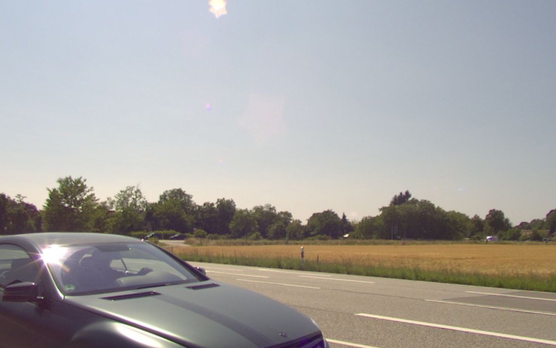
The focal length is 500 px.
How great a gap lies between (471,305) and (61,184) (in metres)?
48.9

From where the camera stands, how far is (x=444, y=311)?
9.49m

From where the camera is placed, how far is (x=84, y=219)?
2055 inches

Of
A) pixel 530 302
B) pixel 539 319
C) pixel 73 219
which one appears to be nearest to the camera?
pixel 539 319

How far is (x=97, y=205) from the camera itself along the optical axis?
52607 mm

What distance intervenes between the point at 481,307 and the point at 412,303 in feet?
4.31

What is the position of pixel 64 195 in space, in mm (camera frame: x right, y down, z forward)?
(-22386, 2177, 50123)

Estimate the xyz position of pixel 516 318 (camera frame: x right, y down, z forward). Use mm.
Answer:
(4129, 2473, 8889)

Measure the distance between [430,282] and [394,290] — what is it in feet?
16.3

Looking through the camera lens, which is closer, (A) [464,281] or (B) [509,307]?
(B) [509,307]

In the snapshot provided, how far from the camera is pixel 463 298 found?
12456 millimetres

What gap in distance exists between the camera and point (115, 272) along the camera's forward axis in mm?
5478

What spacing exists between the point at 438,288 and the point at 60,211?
42.7 metres

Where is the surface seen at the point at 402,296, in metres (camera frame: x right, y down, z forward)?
(3.01, 2.92, 12.23)

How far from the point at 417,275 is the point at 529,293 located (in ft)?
14.3

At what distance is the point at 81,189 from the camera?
5061 cm

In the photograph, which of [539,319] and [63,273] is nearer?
[63,273]

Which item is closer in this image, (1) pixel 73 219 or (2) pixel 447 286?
(2) pixel 447 286

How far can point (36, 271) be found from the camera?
567 cm

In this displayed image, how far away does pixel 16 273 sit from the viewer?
547 centimetres

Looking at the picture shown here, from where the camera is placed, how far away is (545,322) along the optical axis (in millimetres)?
8547

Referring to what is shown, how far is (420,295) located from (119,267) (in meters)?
9.43

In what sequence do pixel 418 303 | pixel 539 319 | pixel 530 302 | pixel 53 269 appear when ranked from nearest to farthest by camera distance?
pixel 53 269, pixel 539 319, pixel 418 303, pixel 530 302
